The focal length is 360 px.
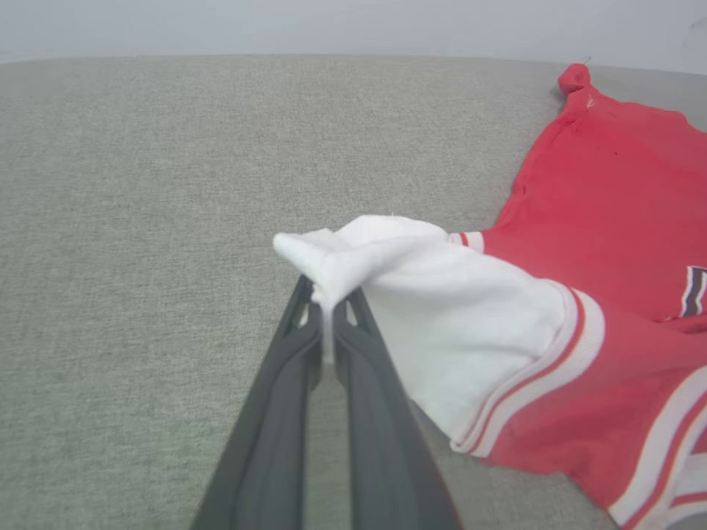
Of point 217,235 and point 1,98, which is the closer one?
point 217,235

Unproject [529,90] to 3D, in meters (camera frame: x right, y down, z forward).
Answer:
(0.172, -0.170, 0.342)

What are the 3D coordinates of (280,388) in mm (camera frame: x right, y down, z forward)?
(-14, 23, 67)

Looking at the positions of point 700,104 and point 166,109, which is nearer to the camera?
point 166,109

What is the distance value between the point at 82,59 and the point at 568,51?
2.340 feet

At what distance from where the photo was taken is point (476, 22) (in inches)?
21.24

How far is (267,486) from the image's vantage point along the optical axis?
0.055 m

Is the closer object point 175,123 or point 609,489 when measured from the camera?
point 609,489

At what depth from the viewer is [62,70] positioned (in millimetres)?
305

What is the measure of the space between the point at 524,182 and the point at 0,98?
0.414 m

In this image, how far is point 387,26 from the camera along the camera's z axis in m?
0.521

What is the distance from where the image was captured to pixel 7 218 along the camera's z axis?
19.1 centimetres

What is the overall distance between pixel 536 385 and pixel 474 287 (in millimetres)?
48

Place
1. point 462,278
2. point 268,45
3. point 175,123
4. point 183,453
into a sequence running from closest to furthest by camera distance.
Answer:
point 462,278, point 183,453, point 175,123, point 268,45

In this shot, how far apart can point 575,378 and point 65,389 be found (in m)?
0.198

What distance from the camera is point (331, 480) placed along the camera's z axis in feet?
0.464

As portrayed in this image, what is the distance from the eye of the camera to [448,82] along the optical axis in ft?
1.104

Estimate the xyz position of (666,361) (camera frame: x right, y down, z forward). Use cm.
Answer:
(12.3, 3.8, 14.0)

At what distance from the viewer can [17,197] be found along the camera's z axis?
0.201 meters

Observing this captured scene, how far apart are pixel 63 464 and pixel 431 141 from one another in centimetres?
27.7

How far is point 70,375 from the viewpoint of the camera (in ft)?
0.484

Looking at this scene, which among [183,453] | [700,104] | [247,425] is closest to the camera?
[247,425]

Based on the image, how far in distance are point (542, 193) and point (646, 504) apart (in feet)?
0.561
